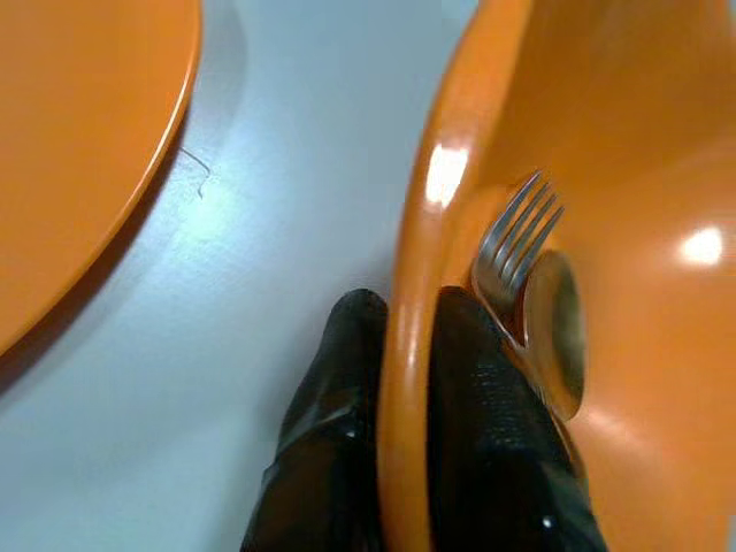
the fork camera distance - 123 millimeters
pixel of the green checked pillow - Not in this picture
